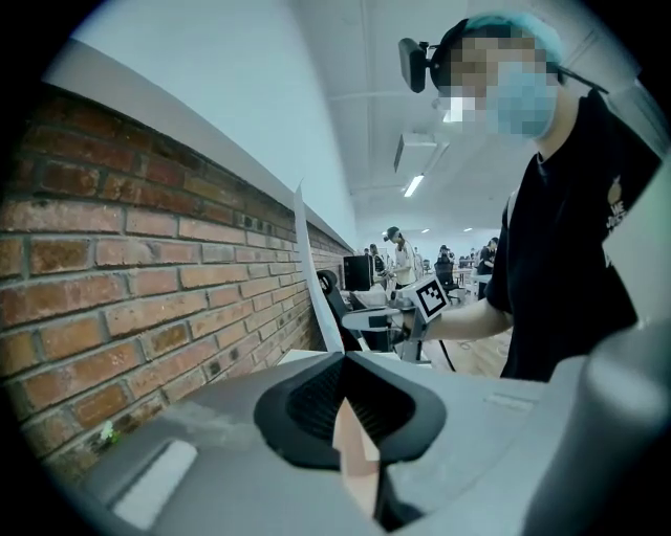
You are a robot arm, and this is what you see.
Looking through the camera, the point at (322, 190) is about 0.963 metres away.
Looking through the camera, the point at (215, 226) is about 0.362 metres away.
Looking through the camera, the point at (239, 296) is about 0.444 metres away.
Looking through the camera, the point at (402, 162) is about 2.277 metres away.
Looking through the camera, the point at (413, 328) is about 0.249 metres away.
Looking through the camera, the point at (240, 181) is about 0.445 metres away.
